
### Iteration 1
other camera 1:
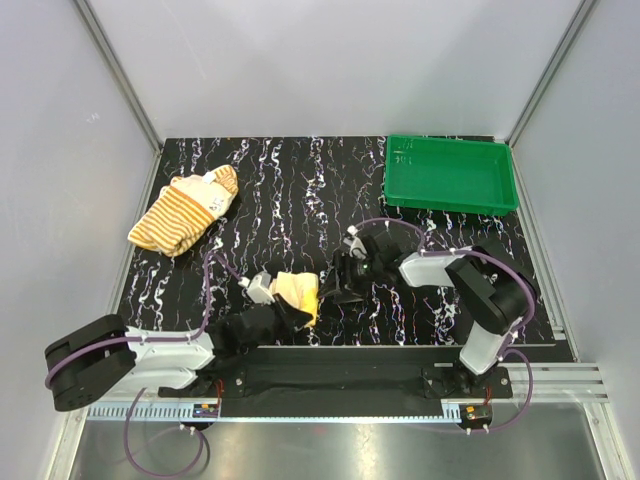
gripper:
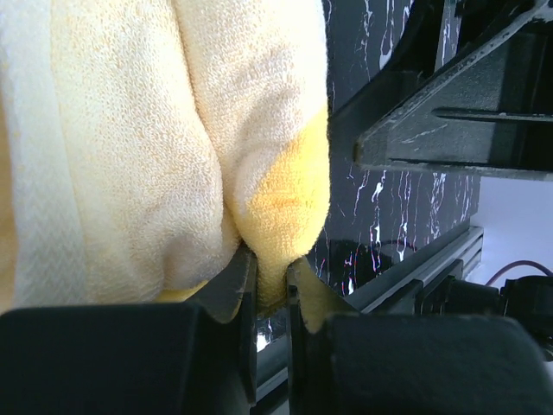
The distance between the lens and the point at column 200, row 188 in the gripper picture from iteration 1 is 0.129 m.
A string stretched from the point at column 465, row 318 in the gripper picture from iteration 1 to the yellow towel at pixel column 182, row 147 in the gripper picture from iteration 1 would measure 0.114 m.

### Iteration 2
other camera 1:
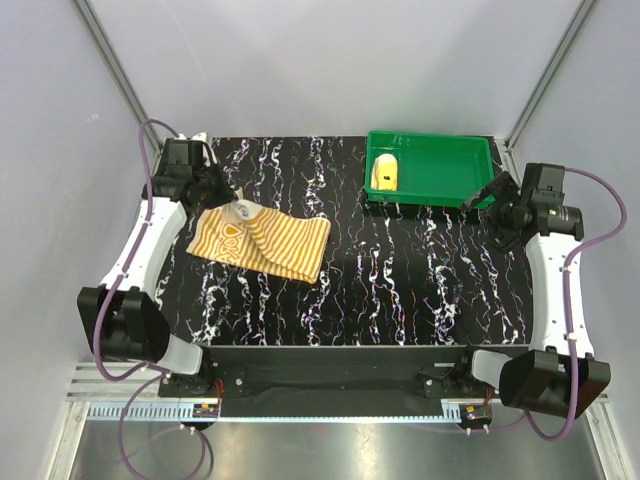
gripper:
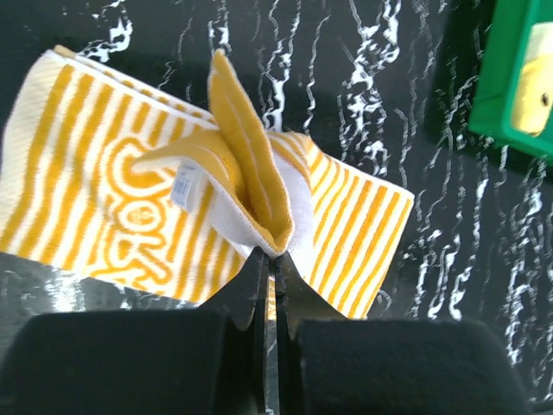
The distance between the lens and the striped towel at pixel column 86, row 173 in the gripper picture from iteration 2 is 0.285 m.

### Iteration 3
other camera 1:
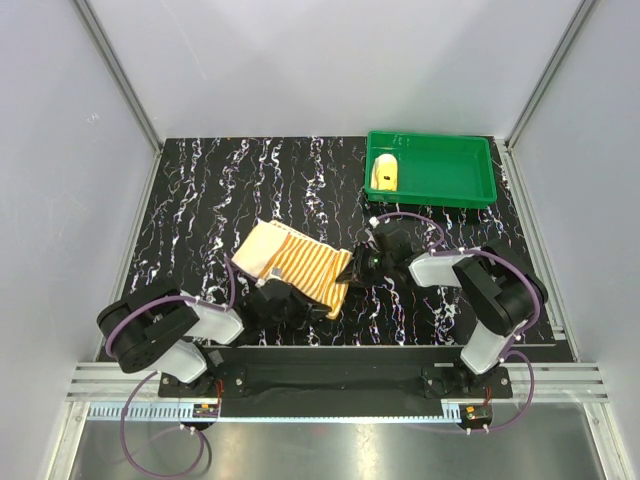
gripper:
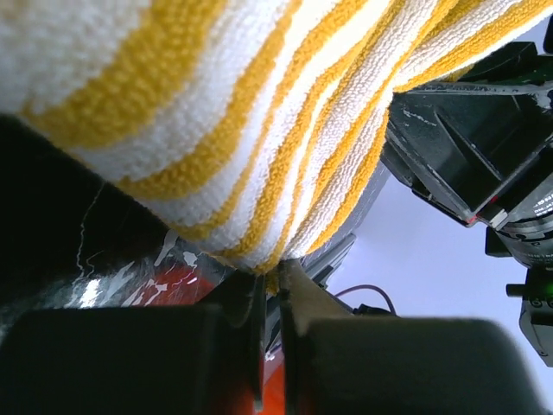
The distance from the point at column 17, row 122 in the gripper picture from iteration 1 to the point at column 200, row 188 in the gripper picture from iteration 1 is 0.059 m.
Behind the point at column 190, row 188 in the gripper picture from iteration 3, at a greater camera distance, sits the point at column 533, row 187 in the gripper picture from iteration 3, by 0.094 m.
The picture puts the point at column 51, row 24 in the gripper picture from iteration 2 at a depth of 0.267 m.
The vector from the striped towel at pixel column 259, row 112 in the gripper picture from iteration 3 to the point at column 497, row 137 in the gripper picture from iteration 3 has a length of 0.143 m.
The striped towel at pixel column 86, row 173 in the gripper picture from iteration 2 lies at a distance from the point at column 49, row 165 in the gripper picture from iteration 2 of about 0.027 m.
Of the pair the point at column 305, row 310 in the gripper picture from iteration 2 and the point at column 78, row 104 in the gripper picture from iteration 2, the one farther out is the point at column 78, row 104 in the gripper picture from iteration 2.
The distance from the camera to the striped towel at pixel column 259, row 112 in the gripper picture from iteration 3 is 0.076 m.
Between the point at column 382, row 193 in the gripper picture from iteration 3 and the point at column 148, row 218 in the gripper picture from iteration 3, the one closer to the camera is the point at column 148, row 218 in the gripper picture from iteration 3.
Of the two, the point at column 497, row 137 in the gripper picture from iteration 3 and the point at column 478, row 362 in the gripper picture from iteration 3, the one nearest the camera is the point at column 478, row 362 in the gripper picture from iteration 3.
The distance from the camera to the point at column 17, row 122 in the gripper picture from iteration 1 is 0.092 m.
